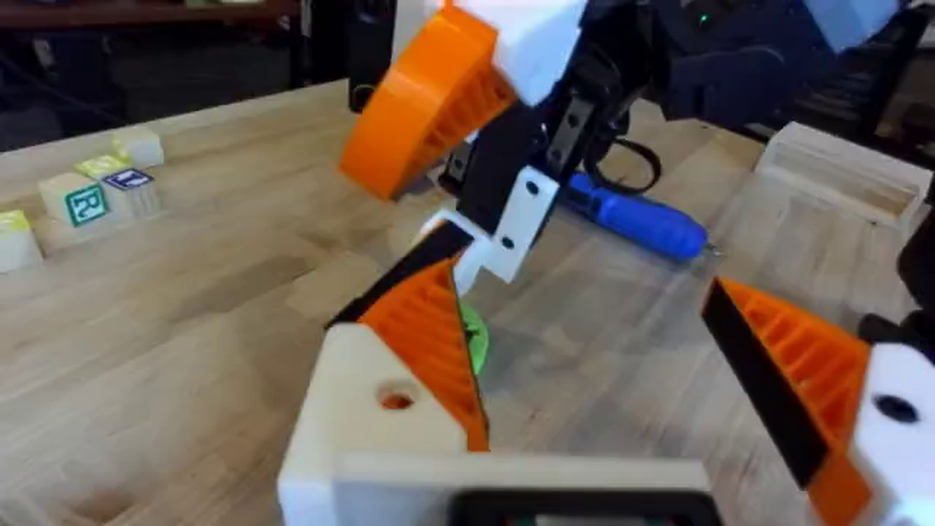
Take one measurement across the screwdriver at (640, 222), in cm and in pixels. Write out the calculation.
Real size ≈ 4.4 cm
Edges: (633, 241), (649, 199)
Apparent size = √((649 - 633)² + (241 - 199)²) = 45 px
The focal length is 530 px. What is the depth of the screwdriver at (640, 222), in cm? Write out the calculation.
Depth = focal length × real size / apparent size = 530 × 4.4 / 45 = 51.8 cm
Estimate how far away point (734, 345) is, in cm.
15.3
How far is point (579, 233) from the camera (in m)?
0.547
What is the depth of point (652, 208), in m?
0.523
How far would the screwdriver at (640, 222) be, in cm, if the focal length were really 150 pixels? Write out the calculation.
Depth = focal length × real size / apparent size = 150 × 4.4 / 45 = 14.7 cm
